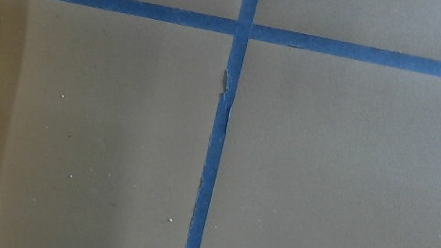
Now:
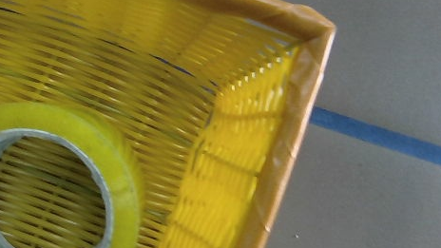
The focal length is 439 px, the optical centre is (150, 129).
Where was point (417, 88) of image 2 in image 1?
out of view
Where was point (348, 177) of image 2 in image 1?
[96, 42]
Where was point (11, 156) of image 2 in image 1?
out of view
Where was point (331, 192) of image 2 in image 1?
[84, 57]
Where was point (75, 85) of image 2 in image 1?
out of view
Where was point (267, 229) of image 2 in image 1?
out of view
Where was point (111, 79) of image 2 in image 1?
out of view
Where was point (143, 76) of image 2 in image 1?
out of view
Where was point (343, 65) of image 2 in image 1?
out of view
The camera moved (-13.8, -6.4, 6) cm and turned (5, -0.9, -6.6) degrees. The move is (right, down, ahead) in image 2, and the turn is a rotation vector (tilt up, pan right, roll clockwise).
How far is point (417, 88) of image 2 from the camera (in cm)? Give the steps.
Match in image 1: out of view, so can't triangulate
Depth by eye ≈ 24.6 cm
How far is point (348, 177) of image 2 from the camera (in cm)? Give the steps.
Match in image 1: (96, 42)
Lens distortion: small
With the camera's turn undone = (96, 42) rotated by (-5, 0.9, 6.6) degrees = (112, 76)
Shift in x = 112 − 348 = -236 px
Pixels from centre = 112 − 150 = -38 px
Depth = (focal length × move right − pixels from centre × move ahead) / shift = (439 × (-13.8) − (-38) × 6) / (-236) = (-6058.2 − (-228)) / (-236) = -5830.2 / (-236) = 24.7 cm
